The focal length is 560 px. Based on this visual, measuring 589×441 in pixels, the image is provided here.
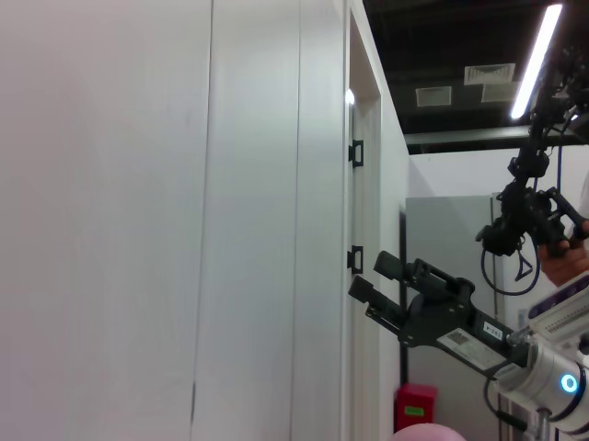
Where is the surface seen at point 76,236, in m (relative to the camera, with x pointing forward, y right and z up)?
(0.333, -0.125, -0.008)

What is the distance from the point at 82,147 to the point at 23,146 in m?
0.043

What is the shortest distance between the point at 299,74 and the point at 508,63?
2670 millimetres

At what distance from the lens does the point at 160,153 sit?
0.413m

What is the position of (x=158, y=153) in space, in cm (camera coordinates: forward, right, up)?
(41.1, -9.5, 5.1)

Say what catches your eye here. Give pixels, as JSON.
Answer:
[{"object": "peach", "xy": [433, 434]}]

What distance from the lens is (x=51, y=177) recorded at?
315 millimetres

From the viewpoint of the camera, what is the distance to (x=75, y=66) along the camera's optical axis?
33.1cm

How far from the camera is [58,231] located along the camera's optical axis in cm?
32.0

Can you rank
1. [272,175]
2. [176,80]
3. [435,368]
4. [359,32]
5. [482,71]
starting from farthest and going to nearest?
[482,71], [435,368], [359,32], [272,175], [176,80]

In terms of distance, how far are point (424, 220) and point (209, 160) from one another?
1.167m

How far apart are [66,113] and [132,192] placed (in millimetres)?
75

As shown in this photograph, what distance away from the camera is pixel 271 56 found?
0.621m

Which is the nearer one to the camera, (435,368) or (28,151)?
(28,151)

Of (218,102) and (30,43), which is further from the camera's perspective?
(218,102)

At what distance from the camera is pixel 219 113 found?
1.647 ft

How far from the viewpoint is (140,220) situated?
390 millimetres

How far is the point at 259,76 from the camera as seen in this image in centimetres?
58.7
